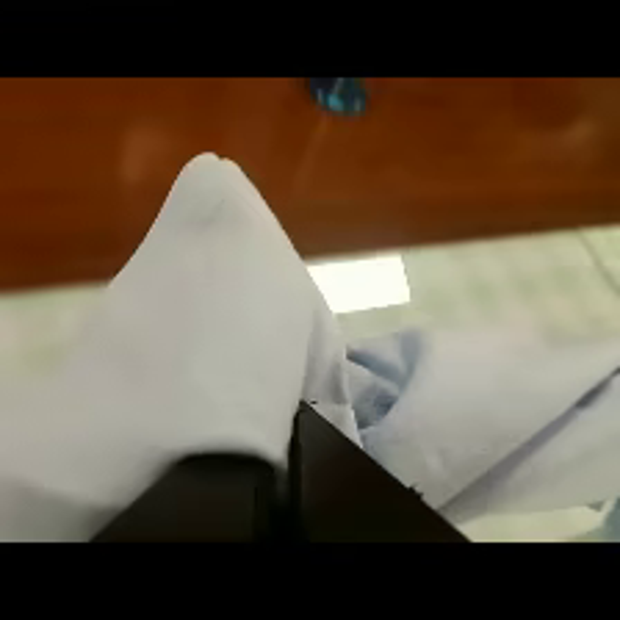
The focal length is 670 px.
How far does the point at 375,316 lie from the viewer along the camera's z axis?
63.6 cm

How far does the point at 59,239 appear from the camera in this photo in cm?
57.7

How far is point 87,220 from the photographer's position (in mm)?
596

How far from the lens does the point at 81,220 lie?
594 millimetres
